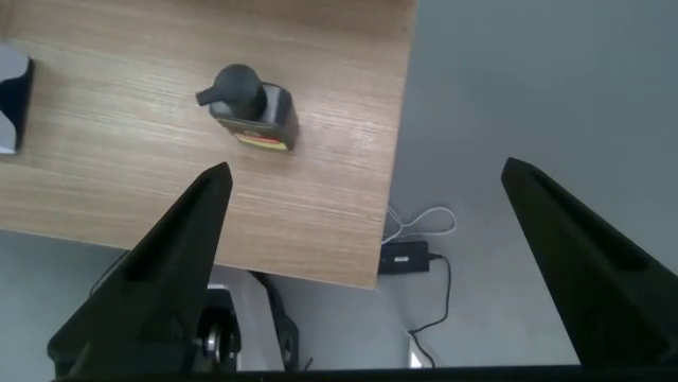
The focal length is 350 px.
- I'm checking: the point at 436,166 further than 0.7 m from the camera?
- yep
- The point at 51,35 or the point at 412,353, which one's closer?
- the point at 51,35
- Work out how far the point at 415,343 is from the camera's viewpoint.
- roughly 1.153 m
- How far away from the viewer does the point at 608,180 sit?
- roughly 1.195 m
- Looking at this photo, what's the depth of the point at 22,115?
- roughly 0.372 m
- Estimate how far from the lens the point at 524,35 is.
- roughly 1.243 m
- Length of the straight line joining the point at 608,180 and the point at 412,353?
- roughly 0.902 m
